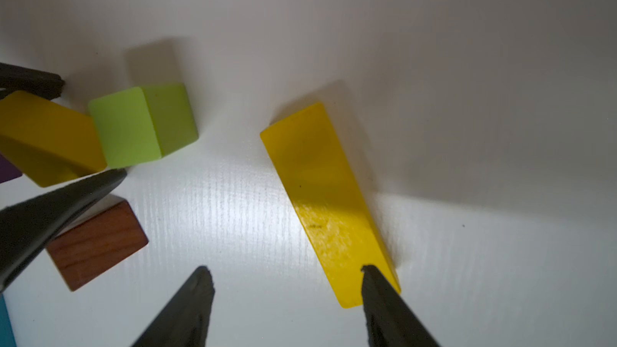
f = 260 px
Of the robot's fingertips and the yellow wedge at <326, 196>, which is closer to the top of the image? the yellow wedge at <326, 196>
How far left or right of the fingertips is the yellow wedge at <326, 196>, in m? right: 0.019 metres
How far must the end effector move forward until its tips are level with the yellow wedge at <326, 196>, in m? around 0.028 metres
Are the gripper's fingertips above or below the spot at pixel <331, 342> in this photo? above
